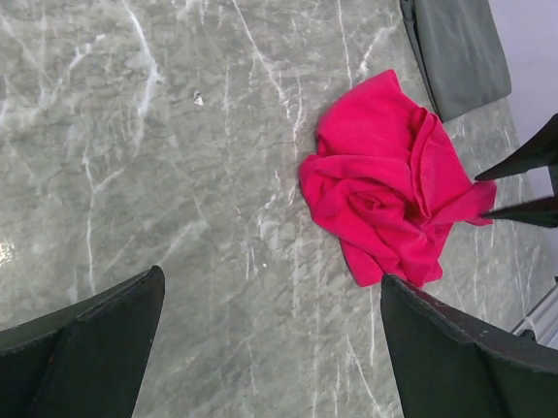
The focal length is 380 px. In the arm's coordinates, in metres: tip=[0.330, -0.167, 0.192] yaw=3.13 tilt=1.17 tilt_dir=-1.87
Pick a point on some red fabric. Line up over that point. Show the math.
Red fabric: pixel (385, 183)
Where the gripper would land: (150, 293)
Error right in the picture: about 0.197 m
Error up in the picture: about 0.111 m
Picture right, in the arm's axes = (cos(yaw), sin(yaw)) = (cos(3.13), sin(3.13)) = (-1.000, 0.012)
Picture up, in the arm's axes = (-sin(yaw), cos(yaw)) = (-0.012, -1.000)
Move = error right * picture right + error up * picture up = 0.197 * (-1.000, 0.012) + 0.111 * (-0.012, -1.000) = (-0.198, -0.109) m
Goal = tip + move = (0.330, -0.167) + (-0.198, -0.109) = (0.132, -0.276) m
Length of the move = sqrt((-0.198)^2 + (-0.109)^2) = 0.226 m
Lined up before the move (within 0.02 m)? 0.226 >= 0.02, so no
